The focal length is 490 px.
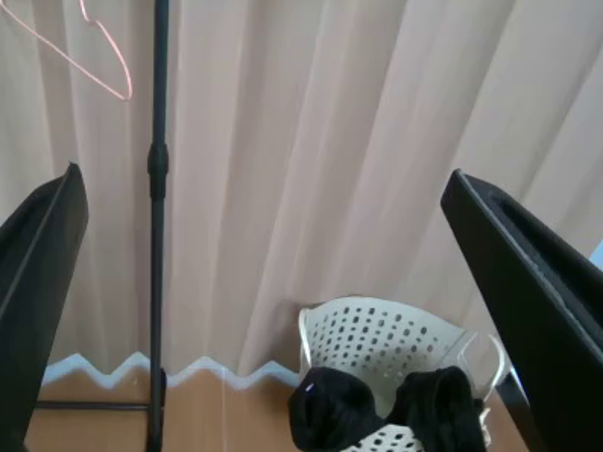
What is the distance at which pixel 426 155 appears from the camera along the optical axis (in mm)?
1066

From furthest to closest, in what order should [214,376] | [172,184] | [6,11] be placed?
[214,376] > [172,184] > [6,11]

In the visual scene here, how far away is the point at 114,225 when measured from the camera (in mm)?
1084

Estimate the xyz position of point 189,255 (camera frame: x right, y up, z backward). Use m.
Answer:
(-0.266, -0.070, -1.146)

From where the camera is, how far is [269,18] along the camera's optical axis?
2.817 feet

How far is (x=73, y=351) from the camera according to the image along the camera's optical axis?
133.4cm

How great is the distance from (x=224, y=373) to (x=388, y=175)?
30.37 inches

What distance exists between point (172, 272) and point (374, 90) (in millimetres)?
595

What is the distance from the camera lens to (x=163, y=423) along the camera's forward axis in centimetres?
126.1

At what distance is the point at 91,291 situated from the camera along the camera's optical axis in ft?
3.78

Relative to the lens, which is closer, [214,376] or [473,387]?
[473,387]

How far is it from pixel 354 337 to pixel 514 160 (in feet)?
2.06

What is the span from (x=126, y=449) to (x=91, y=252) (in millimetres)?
519

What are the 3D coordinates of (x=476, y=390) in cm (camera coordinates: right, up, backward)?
(37.6, -36.0, -115.8)

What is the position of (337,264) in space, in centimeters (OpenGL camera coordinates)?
(8.3, -9.2, -122.5)

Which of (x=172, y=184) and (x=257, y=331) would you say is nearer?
(x=172, y=184)

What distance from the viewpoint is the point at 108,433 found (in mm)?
1228

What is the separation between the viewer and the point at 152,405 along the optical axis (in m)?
1.13

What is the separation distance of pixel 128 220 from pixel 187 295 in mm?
250

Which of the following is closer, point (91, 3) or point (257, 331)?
point (91, 3)

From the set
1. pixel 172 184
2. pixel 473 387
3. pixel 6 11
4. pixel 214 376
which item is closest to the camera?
pixel 6 11

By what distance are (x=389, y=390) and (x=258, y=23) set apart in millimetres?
1074

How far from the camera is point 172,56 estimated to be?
0.84 m
